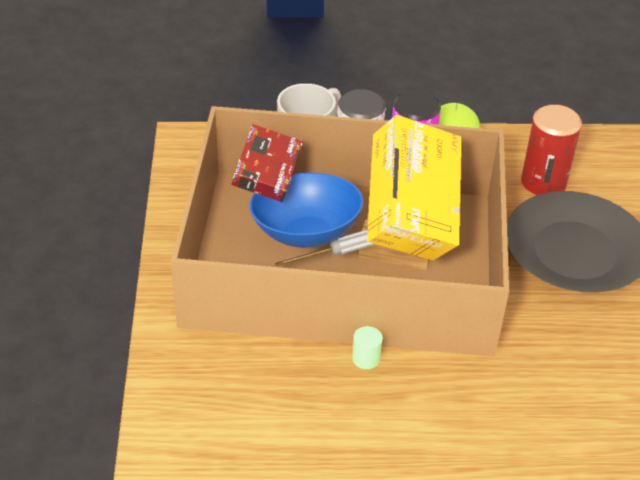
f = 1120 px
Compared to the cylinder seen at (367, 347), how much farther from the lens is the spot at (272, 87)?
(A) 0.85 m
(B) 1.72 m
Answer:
(B)
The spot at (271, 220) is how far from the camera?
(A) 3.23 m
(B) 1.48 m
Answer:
(B)
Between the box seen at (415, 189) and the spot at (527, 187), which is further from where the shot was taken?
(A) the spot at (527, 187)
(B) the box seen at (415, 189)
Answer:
(A)
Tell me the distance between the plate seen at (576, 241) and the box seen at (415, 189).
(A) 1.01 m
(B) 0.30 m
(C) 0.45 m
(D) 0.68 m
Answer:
(B)
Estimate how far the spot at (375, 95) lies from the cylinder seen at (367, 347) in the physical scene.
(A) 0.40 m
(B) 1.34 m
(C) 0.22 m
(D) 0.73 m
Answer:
(A)
